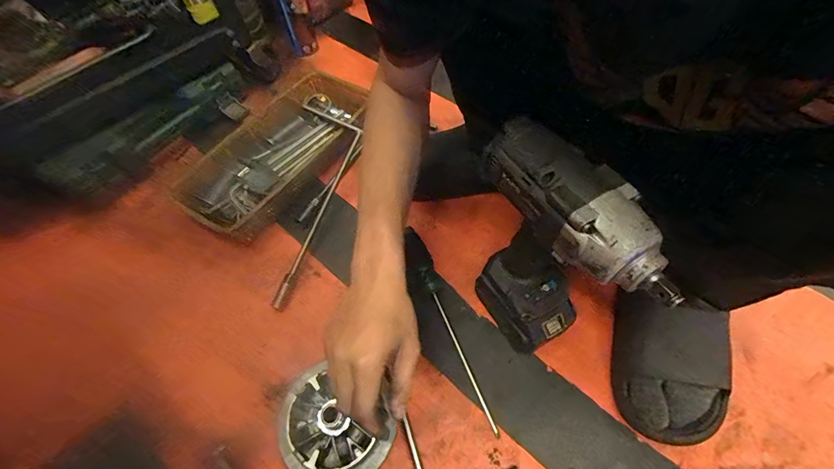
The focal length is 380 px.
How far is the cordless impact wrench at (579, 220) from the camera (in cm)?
38.8
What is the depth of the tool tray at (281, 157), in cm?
63.4
